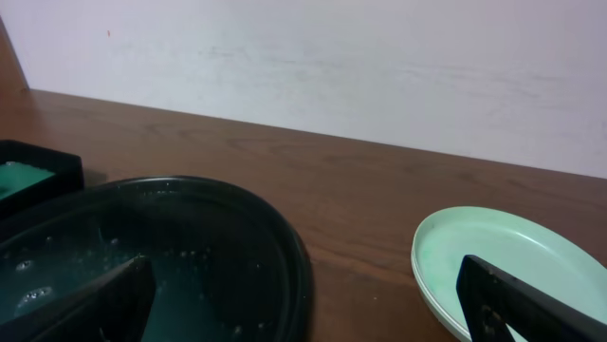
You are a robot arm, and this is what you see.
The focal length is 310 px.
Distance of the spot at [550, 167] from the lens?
526 mm
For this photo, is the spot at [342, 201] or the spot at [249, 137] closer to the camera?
the spot at [342, 201]
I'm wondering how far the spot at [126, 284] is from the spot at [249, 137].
544 mm
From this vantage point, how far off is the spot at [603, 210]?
430 mm
